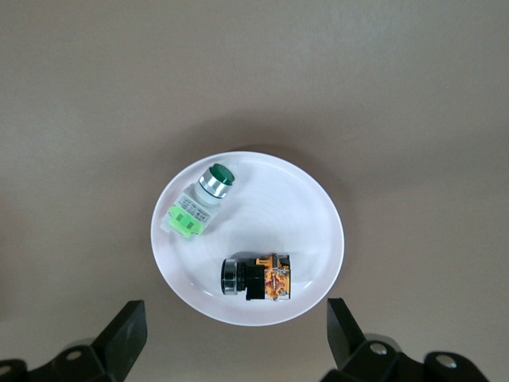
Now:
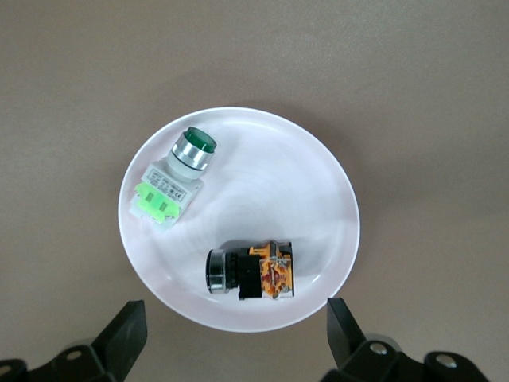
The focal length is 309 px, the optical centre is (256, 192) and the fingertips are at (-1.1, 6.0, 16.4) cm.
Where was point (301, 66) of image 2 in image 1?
[304, 120]
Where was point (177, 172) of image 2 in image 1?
[203, 199]
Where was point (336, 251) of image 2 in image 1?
[325, 264]
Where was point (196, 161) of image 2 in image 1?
[218, 191]
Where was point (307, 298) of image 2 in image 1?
[300, 300]
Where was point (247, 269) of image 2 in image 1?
[254, 277]
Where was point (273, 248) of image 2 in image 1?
[274, 260]
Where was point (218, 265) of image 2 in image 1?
[231, 272]
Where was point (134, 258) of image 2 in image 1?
[161, 263]
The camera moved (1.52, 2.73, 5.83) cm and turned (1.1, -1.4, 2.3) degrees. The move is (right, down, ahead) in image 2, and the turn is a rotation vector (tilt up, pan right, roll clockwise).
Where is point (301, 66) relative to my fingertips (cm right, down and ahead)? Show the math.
Same point in image 1: (304, 120)
Lens distortion: small
Without the rotation = (304, 120) rotated by (-1.1, 1.4, -2.3) degrees = (309, 124)
Shift in y = 124 - 66 = 58 px
Pixels from centre = 124 - 192 = -68 px
Depth = (focal length * move down - pixels from centre * move ahead) / shift = (309 * 2.73 - (-68) * 5.83) / 58 = (843.57 - (-396.44)) / 58 = 1240.01 / 58 = 21.4 cm
Right of the camera = (x - centre x) * depth / focal length = (301 - 256) * 21.4 / 309 = 3.1 cm
Down from the camera = (y - centre y) * depth / focal length = (66 - 192) * 21.4 / 309 = -8.7 cm
Offset = (right, down, depth) - fingertips = (3.1, -8.7, 21.4) - (-1.1, 6.0, 16.4) = (4.2, -14.7, 5.0) cm
Between the fingers? no
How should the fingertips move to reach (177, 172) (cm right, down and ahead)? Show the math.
Same point in image 1: (203, 199)
Lens distortion: small
Without the rotation = (203, 199) rotated by (-1.1, 1.4, -2.3) degrees = (211, 207)
Shift in y = 207 - 172 = 35 px
Pixels from centre = 207 - 192 = 15 px
Depth = (focal length * move down - pixels from centre * move ahead) / shift = (309 * 2.73 - 15 * 5.83) / 35 = (843.57 - 87.45) / 35 = 756.12 / 35 = 21.6 cm
Right of the camera = (x - centre x) * depth / focal length = (177 - 256) * 21.6 / 309 = -5.5 cm
Down from the camera = (y - centre y) * depth / focal length = (172 - 192) * 21.6 / 309 = -1.4 cm
Offset = (right, down, depth) - fingertips = (-5.5, -1.4, 21.6) - (-1.1, 6.0, 16.4) = (-4.4, -7.4, 5.2) cm
Between the fingers? no
